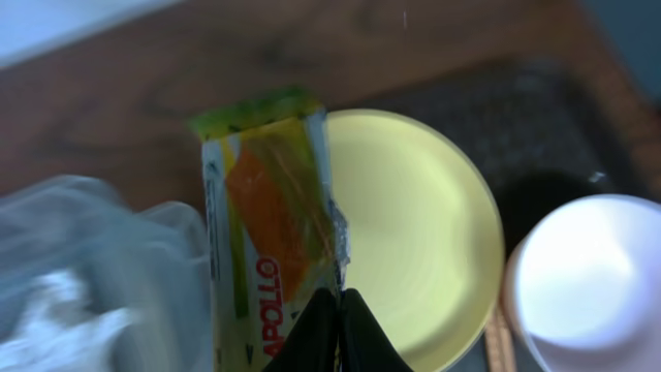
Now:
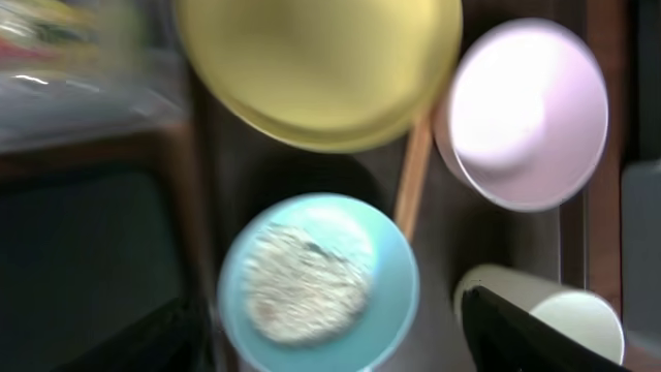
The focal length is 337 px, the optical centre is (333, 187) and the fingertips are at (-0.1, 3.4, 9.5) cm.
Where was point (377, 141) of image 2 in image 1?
[457, 358]
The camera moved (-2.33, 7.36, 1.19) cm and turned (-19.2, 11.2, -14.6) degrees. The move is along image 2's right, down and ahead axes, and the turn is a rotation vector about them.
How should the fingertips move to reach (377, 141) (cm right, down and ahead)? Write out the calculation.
In image 1: (457, 358)
Lens distortion: small
With the camera's turn undone = (457, 358) rotated by (19.2, -11.2, 14.6) degrees = (351, 243)
Parallax in y = 243 − 141 = 102 px
Pixels from centre = 243 − 187 = 56 px
Depth = (focal length × move down − pixels from centre × move ahead) ÷ parallax = (337 × 7.36 − 56 × 1.19) ÷ 102 = (2480.32 − 66.64) ÷ 102 = 2413.68 ÷ 102 = 23.7 cm
Right of the camera = (x − centre x) × depth ÷ focal length = (377 − 333) × 23.7 ÷ 337 = 3.1 cm
Down from the camera = (y − centre y) × depth ÷ focal length = (141 − 187) × 23.7 ÷ 337 = -3.2 cm
From the fingertips = (right, down, depth) − fingertips = (3.1, -3.2, 23.7) − (-0.1, 3.4, 9.5) = (3.2, -6.6, 14.2) cm
Between the fingers? no
